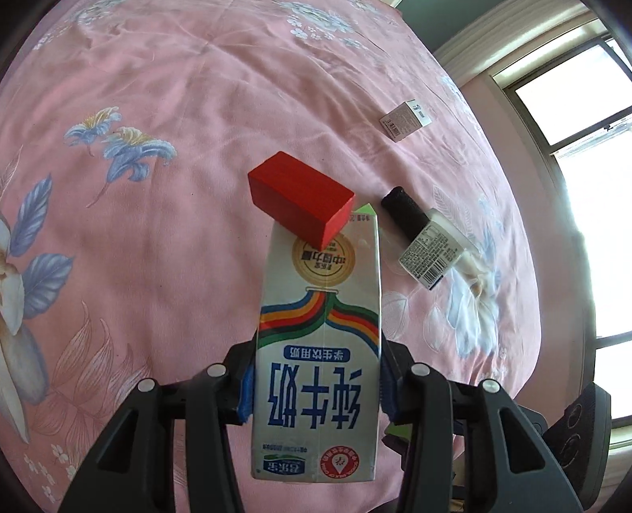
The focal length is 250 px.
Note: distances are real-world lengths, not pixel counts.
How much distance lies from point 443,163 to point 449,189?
2.53 inches

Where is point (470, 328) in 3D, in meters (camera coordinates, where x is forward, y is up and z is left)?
(0.286, -0.100, -0.217)

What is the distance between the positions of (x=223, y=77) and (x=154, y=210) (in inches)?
7.42

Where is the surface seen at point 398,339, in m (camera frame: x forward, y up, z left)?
(0.222, -0.082, -0.081)

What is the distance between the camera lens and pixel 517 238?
48.6cm

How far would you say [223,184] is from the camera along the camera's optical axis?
190 mm

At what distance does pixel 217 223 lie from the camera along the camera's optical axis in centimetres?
18.1

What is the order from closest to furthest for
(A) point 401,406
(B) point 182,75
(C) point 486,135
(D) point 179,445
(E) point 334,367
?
(A) point 401,406
(E) point 334,367
(D) point 179,445
(B) point 182,75
(C) point 486,135

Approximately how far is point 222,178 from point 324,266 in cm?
14.2

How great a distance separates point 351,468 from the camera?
6.6 cm

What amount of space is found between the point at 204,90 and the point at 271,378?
28.0cm

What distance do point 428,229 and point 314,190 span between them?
16.3cm

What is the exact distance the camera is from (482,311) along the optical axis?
12.83 inches

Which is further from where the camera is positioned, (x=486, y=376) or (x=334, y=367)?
(x=486, y=376)

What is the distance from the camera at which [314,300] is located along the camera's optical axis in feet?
0.308

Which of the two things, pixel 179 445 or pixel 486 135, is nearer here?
pixel 179 445

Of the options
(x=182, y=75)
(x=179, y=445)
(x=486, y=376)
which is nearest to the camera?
(x=179, y=445)

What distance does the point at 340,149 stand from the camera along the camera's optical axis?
26.4cm

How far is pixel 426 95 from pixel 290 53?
0.371m

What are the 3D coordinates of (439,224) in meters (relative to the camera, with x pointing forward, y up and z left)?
(0.207, 0.030, -0.114)

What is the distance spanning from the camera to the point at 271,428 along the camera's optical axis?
0.234 feet

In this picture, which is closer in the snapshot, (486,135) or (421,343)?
(421,343)

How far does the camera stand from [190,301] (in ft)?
0.513
